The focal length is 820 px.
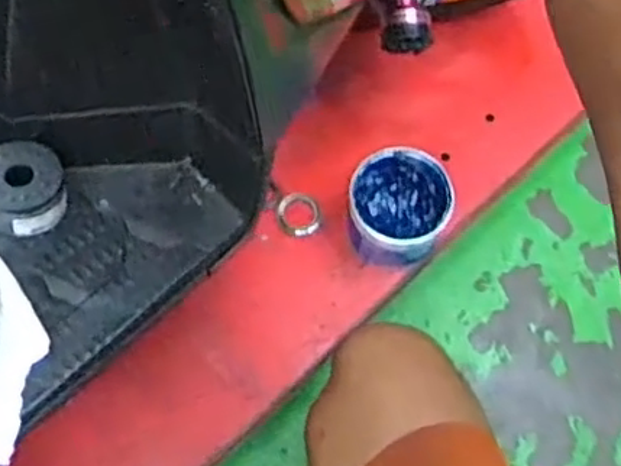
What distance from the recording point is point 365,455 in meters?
0.681

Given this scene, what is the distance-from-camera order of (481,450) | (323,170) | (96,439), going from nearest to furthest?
(481,450), (96,439), (323,170)

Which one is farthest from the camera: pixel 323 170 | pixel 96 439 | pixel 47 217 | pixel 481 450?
pixel 323 170

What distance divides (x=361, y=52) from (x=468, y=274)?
309 mm

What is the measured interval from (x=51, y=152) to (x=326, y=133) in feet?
1.354

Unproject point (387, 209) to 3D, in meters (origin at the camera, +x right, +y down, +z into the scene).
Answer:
(0.080, -0.025, 0.853)

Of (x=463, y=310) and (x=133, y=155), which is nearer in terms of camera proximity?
(x=133, y=155)

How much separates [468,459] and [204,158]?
0.326 m

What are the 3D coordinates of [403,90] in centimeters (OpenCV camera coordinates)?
(10.2, -15.8, 90.0)

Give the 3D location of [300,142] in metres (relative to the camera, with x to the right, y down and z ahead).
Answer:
(-0.012, -0.105, 0.943)

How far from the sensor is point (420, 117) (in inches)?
35.65

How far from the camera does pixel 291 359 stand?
0.857 m

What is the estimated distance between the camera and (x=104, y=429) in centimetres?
83.5

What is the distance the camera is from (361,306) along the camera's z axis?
86.6 cm

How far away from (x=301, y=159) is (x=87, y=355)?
446mm

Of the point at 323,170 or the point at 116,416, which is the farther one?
the point at 323,170

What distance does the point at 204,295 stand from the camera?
33.89 inches

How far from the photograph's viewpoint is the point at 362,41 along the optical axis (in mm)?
892

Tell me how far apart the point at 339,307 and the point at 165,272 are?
0.302 m

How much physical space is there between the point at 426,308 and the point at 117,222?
1.643ft

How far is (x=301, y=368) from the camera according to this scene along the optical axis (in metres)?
0.856

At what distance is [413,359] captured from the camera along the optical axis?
2.397 feet

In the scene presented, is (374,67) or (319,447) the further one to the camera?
(374,67)
